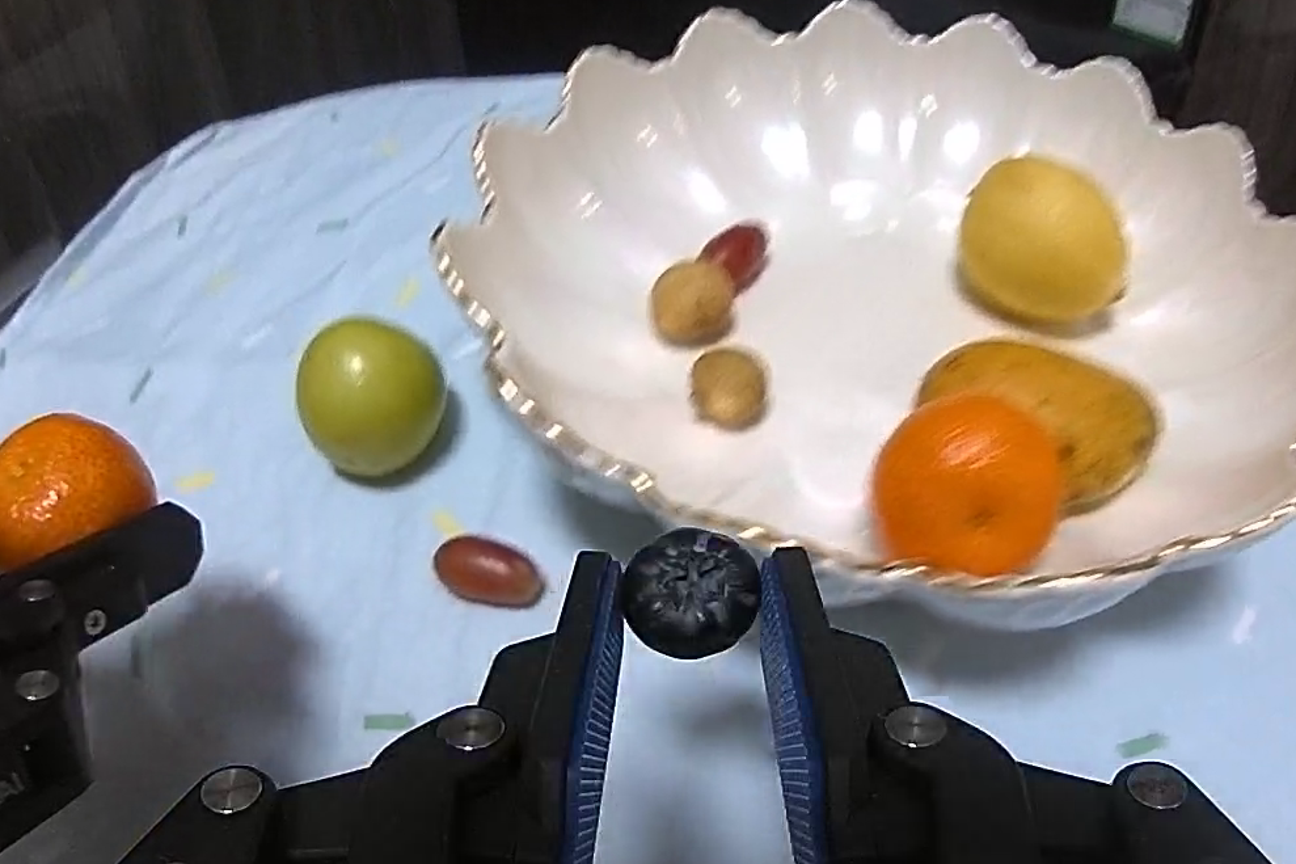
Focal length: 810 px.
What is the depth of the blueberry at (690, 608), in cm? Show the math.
True span ~ 2.0 cm
Edges: (690, 529), (690, 657)
Span in the image = 657 - 529 = 128 px
Depth = focal length * true span / span in the image = 810 * 2.0 / 128 = 12.7 cm
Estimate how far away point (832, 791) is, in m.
0.070
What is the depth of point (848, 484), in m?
0.228
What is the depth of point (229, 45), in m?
0.534
